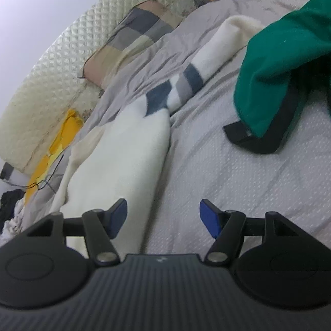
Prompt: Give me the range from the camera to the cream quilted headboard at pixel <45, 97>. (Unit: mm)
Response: About 951 millimetres.

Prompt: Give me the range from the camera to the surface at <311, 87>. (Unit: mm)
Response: About 194 millimetres.

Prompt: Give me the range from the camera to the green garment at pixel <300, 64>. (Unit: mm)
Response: About 148 millimetres.

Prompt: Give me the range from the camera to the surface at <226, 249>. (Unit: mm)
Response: About 62 millimetres.

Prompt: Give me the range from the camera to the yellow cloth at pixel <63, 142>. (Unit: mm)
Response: About 868 millimetres.

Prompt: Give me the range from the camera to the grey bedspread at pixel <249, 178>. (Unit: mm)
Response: About 213 millimetres.

